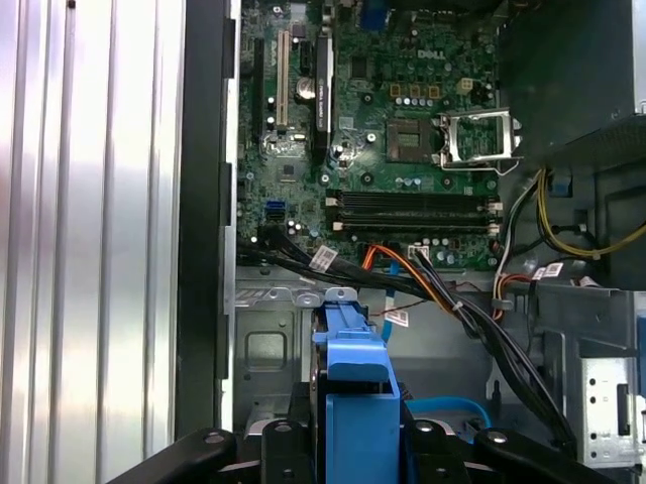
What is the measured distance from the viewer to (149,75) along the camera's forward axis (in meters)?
0.37

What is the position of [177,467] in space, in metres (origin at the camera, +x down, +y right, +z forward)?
(0.051, -0.034, 0.092)

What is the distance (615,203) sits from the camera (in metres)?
0.37

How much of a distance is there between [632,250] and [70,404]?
51.0 centimetres

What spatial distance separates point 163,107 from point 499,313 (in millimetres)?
355

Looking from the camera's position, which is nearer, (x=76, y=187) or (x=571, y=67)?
(x=571, y=67)

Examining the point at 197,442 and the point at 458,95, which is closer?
the point at 197,442

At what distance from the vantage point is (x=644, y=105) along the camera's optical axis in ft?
0.77

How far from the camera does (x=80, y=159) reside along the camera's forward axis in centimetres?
35.9

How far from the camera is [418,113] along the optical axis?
0.37 m

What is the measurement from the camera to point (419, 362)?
1.240 ft

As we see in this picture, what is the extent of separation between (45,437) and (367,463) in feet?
1.18

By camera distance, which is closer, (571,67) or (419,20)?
(571,67)

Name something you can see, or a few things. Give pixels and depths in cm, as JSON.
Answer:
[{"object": "bare metal bay floor", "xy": [267, 353], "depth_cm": 36.2}, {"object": "blue carrier", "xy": [353, 394], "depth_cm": 11.6}]

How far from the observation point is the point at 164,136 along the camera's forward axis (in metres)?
0.37

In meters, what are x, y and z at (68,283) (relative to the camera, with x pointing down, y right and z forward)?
(0.032, -0.225, 0.352)

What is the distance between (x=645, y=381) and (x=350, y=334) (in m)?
0.20

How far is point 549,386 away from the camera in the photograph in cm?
29.8
